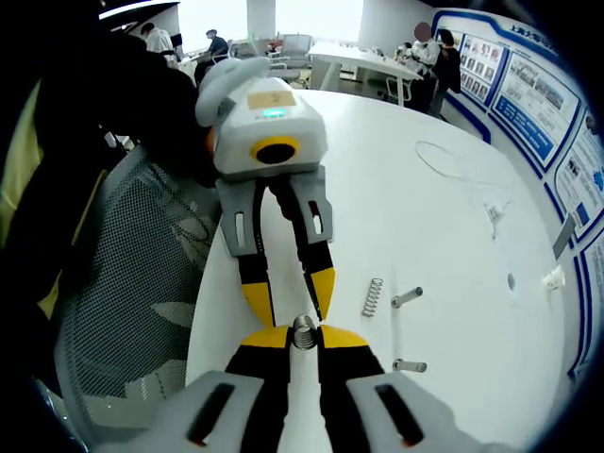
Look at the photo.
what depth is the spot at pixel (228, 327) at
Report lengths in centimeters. About 21.0 cm from the camera.
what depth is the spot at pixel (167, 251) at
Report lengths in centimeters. About 22.4 cm from the camera.
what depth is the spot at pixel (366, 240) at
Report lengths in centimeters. About 28.1 cm from the camera.
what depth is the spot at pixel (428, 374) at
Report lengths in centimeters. About 18.0 cm from the camera.
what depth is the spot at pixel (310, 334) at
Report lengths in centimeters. About 11.2 cm from the camera.
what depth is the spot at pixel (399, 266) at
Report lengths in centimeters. About 26.2 cm from the camera.
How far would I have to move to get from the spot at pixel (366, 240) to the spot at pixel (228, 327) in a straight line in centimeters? 22.1 cm
